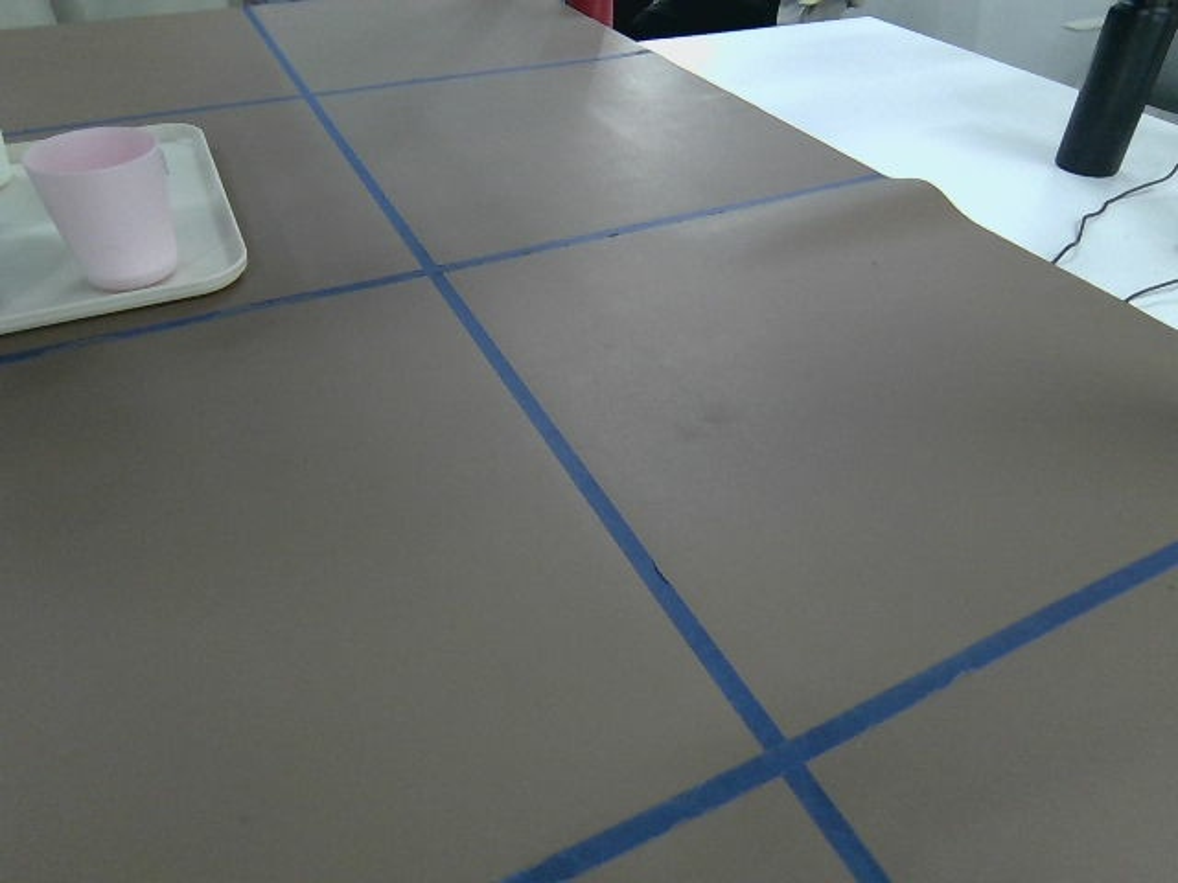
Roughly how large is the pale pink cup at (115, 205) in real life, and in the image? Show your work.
True span: about 10.2 cm
Edge pixels: (78, 131), (154, 282)
Span in the image = sqrt((154 - 78)^2 + (282 - 131)^2) = 169 px
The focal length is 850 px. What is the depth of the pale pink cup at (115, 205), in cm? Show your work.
Depth = focal length * true span / span in the image = 850 * 10.2 / 169 = 51.3 cm
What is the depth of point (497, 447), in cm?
43.7
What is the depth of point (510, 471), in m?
0.424
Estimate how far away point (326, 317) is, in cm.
53.3
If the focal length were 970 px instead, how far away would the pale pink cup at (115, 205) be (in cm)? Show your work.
Depth = focal length * true span / span in the image = 970 * 10.2 / 169 = 58.5 cm
